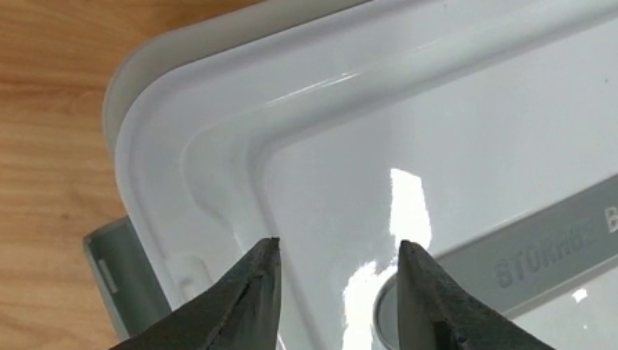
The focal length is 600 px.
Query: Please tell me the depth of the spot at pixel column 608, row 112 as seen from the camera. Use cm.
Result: 22.4 cm.
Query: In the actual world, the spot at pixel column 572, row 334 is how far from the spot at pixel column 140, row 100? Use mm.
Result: 185 mm.
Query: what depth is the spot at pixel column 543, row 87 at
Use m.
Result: 0.217 m.
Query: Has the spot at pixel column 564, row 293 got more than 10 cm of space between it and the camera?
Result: Yes.
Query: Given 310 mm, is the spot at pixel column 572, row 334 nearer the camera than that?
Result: Yes.
